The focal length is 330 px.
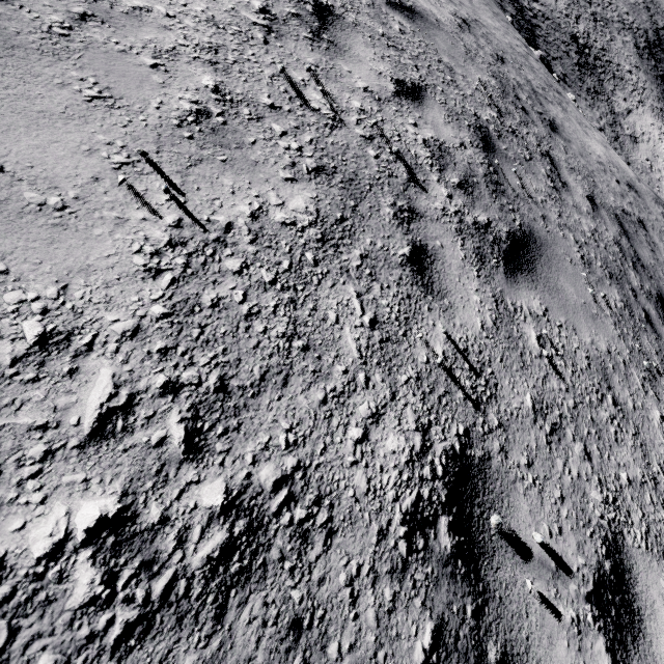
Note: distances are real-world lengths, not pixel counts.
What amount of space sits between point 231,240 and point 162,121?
0.68 metres

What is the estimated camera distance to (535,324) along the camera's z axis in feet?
8.17

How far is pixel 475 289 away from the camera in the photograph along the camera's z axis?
7.47 ft

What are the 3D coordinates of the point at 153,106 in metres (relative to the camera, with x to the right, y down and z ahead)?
(-0.84, -1.06, 1.56)

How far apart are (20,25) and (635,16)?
9254 cm

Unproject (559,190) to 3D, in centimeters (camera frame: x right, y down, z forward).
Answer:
(319, -198, 465)

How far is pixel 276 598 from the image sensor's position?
3.21 ft

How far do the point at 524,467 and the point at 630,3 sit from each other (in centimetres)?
9361

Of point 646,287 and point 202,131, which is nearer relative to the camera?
point 202,131

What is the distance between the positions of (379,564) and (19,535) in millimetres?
1038

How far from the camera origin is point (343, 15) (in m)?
3.33

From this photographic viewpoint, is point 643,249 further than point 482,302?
Yes

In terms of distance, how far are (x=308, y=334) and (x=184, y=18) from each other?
2141 mm

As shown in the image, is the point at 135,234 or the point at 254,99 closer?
the point at 135,234

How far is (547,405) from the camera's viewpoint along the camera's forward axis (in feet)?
6.89

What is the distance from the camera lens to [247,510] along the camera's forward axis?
3.40 ft

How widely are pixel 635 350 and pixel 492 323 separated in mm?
2428

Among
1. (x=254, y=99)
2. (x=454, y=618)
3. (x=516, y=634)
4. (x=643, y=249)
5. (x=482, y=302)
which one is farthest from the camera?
(x=643, y=249)

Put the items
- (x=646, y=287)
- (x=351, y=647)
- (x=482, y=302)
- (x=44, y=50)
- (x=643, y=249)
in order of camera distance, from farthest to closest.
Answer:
(x=643, y=249) > (x=646, y=287) > (x=482, y=302) > (x=44, y=50) > (x=351, y=647)

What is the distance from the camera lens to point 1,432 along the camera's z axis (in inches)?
33.0

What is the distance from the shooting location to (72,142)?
1.28 m

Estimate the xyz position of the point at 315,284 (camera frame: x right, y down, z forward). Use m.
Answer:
(-0.08, -0.22, 1.58)

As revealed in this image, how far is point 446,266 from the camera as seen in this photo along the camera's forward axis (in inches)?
87.6
